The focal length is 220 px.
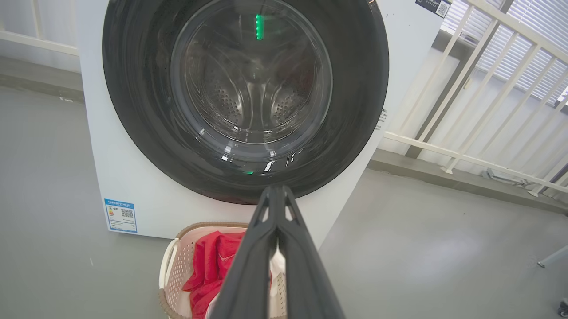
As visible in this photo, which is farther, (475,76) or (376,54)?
(475,76)

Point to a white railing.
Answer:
(465, 111)

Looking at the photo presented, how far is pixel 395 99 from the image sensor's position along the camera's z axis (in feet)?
1.37

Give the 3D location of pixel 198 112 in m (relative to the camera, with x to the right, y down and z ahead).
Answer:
(-0.178, -0.119, 0.441)

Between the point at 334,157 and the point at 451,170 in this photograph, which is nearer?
the point at 334,157

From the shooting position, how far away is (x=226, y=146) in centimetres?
47.7

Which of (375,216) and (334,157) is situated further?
(375,216)

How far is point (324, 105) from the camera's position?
1.465ft

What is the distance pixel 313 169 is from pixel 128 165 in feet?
1.33

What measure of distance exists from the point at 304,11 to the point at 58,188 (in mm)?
773

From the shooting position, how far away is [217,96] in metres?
0.43

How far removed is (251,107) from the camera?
459mm

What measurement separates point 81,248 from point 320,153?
1.972ft

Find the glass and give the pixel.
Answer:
(259, 26)

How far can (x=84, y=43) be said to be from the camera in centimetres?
32.8

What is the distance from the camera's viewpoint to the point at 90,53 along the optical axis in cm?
33.8

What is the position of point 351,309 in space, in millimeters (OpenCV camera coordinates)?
(185, 391, 594)

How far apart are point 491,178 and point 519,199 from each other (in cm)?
29.9

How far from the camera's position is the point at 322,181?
50.2cm
